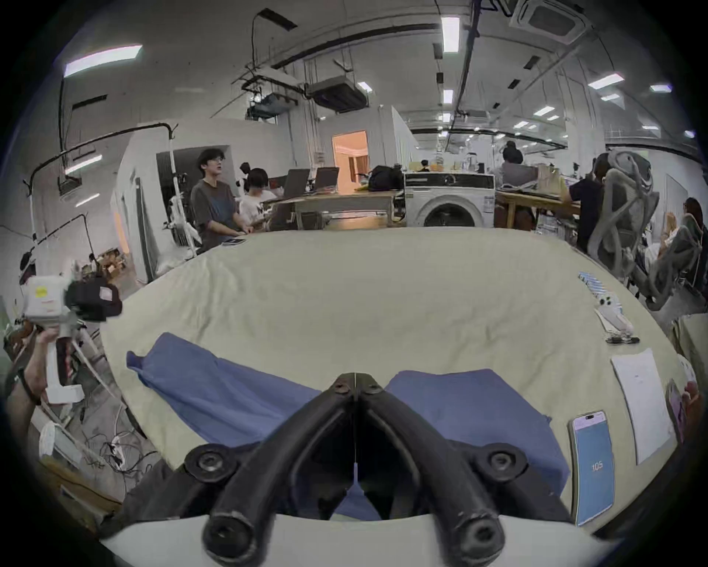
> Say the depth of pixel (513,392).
0.18 m
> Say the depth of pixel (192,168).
3.21 m
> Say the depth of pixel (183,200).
2.18 m
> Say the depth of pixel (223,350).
0.32 m
